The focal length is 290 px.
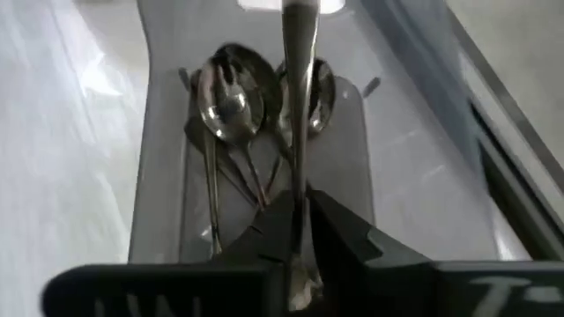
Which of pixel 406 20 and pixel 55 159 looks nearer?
pixel 55 159

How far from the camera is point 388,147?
0.196 m

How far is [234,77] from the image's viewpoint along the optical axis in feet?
0.543

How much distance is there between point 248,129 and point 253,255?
0.369 feet

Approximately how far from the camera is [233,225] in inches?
6.56

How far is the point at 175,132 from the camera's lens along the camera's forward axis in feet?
0.615

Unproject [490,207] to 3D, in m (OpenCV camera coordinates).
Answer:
(0.142, 0.034, 0.193)

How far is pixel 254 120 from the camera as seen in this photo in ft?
0.549

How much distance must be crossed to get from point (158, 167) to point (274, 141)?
7.5 cm

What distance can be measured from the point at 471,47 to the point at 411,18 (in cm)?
5.8

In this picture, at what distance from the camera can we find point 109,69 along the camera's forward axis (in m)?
0.195

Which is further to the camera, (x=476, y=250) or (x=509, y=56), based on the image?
(x=509, y=56)

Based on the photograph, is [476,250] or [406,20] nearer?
[476,250]

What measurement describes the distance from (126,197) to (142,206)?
0.037ft

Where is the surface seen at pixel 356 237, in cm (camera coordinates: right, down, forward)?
(1.8, 1.9, 6.9)

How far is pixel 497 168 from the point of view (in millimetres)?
191

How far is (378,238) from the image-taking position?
0.069 m
